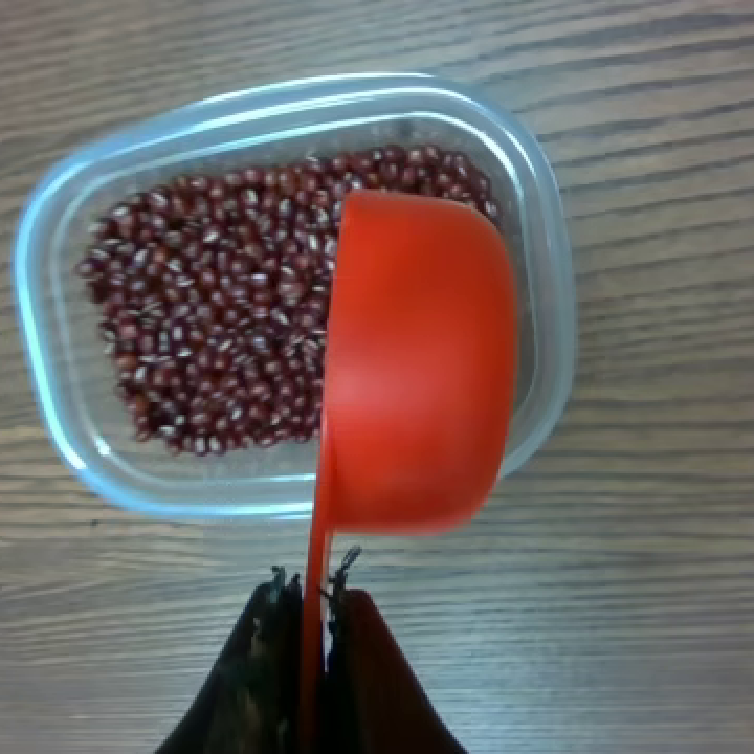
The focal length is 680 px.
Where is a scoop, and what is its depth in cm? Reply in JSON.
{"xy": [424, 336], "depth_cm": 9.7}
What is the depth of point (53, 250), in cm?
20.7
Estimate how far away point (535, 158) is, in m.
0.171
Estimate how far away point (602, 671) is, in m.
0.268
